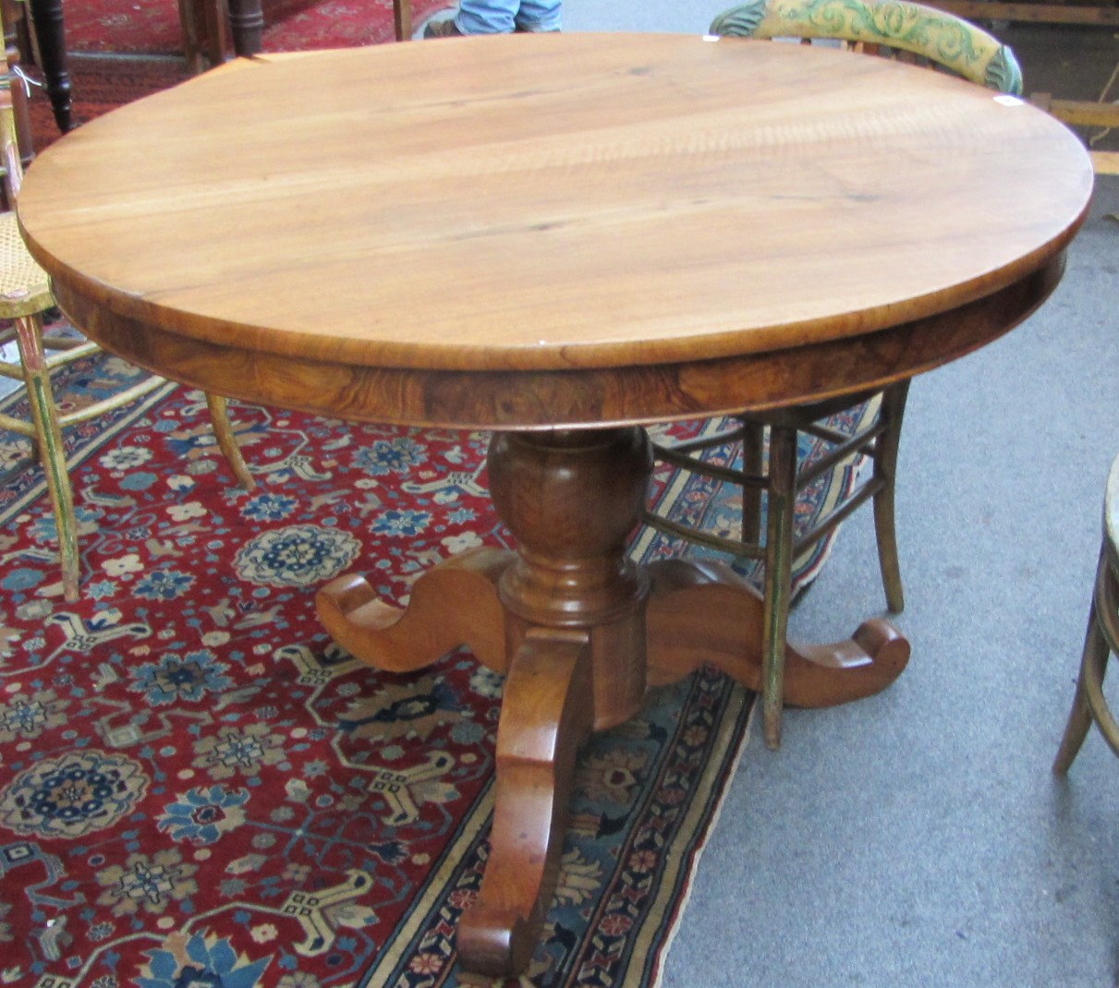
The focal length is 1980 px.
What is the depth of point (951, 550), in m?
3.070
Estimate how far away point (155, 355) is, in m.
1.940
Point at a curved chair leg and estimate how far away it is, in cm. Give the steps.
Pixel: (778, 575)
Endpoints: (771, 748), (783, 426)
Size in pixels = √((783 − 771)² + (748 − 426)²) = 322 px
Actual size ≈ 41.5 cm
Depth = focal length × actual size / size in pixels = 1980 × 41.5 / 322 = 255.2 cm
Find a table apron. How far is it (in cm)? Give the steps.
Pixel: (563, 384)
Endpoints: (93, 338), (1056, 283)
Size in pixels = √((1056 − 93)² + (338 − 283)²) = 965 px
Actual size ≈ 91.4 cm
Depth = focal length × actual size / size in pixels = 1980 × 91.4 / 965 = 187.5 cm
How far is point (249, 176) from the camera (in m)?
2.203
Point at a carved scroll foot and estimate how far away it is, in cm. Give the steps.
Pixel: (529, 801)
Endpoints: (494, 975), (562, 632)
Size in pixels = √((562 − 494)² + (975 − 632)²) = 350 px
Actual size ≈ 41.2 cm
Depth = focal length × actual size / size in pixels = 1980 × 41.2 / 350 = 233.1 cm
